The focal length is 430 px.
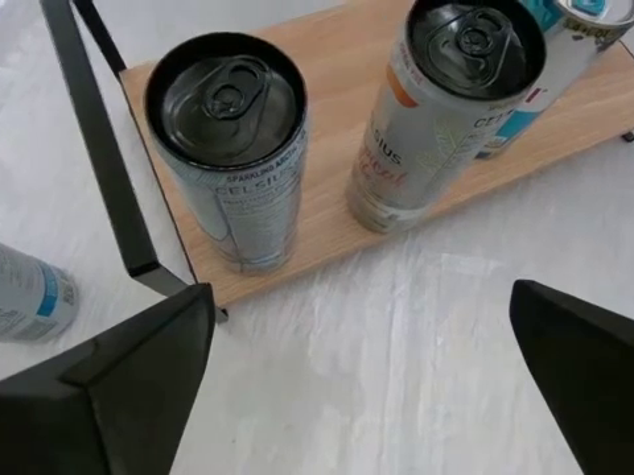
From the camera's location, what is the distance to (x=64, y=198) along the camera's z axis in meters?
0.33

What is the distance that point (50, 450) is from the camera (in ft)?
0.17

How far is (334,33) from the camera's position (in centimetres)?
34.2

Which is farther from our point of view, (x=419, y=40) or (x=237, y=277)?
(x=237, y=277)

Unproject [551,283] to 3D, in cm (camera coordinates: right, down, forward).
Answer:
(18.6, 3.6, 34.0)

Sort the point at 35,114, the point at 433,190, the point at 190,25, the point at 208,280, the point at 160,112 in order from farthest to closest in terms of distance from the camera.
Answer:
the point at 190,25
the point at 35,114
the point at 208,280
the point at 433,190
the point at 160,112

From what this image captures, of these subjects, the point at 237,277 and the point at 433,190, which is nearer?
the point at 433,190

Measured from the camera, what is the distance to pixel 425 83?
0.16 meters

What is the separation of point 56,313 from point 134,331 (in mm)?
247

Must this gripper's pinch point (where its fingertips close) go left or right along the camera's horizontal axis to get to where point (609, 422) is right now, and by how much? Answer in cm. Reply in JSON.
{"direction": "right", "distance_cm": 4.2}

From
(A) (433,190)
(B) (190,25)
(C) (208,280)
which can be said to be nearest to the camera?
(A) (433,190)

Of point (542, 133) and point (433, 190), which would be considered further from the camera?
point (542, 133)

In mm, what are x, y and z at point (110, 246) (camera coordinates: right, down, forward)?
(-155, 6, 325)

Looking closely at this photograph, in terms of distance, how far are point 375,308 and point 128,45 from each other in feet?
1.02

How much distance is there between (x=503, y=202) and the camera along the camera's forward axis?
1.182 feet

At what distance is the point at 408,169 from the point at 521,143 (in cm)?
16.2

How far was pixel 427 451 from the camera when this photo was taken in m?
0.30

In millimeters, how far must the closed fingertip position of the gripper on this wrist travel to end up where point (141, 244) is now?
89

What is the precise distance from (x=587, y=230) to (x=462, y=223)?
0.353 feet

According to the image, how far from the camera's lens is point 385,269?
1.097 ft

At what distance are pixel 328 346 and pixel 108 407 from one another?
260mm

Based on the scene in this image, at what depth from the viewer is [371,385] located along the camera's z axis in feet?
1.01

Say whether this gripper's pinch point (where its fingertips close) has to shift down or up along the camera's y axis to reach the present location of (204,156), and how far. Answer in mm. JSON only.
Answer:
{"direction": "up", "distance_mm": 46}

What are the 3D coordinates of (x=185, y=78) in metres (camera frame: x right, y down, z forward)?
(-0.045, -0.054, 0.149)

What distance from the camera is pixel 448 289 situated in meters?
0.33

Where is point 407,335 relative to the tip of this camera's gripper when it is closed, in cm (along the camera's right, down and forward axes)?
(5.5, 5.4, 21.1)

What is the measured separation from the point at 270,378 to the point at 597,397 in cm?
24.9
